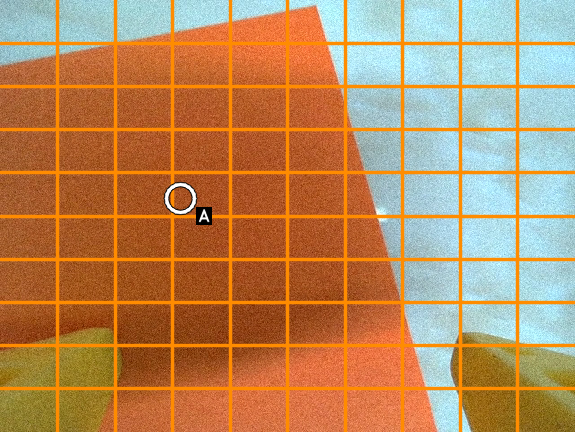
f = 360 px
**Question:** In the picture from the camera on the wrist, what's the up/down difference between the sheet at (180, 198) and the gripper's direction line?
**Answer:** Up 36 millimeters.

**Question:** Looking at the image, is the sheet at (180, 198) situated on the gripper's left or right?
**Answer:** Left.

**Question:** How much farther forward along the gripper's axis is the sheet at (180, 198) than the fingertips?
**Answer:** 17 millimeters.

